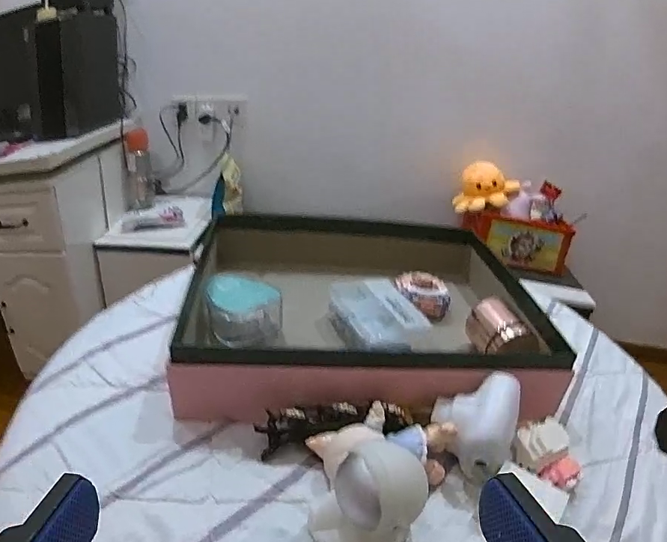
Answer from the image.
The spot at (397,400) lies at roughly 29.0 cm from the camera.
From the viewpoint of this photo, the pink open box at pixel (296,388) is 27.8 cm away.
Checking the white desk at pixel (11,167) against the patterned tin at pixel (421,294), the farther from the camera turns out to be the white desk.
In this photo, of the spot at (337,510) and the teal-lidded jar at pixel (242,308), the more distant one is the teal-lidded jar at pixel (242,308).
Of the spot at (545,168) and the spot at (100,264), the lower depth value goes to the spot at (100,264).
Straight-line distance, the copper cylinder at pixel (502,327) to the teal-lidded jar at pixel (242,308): 20.1 cm.
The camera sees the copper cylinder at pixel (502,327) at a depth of 34.5 cm.
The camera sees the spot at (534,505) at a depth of 8.5 cm.
